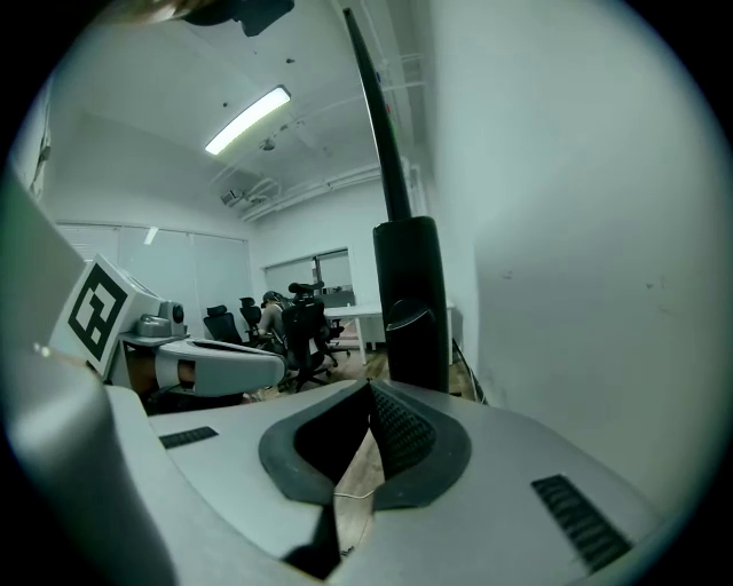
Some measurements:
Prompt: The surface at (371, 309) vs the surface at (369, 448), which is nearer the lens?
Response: The surface at (369, 448)

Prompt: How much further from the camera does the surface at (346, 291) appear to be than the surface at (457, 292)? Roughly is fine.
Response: Approx. 3 feet

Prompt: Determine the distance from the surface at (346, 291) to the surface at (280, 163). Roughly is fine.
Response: Approx. 9 feet

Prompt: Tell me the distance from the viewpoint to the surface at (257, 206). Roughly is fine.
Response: Approx. 10 feet

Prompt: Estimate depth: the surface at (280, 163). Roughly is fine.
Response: Approx. 9 feet

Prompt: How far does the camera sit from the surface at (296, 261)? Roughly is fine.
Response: Approx. 11 feet

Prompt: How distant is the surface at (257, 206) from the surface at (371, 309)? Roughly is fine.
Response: Approx. 10 feet

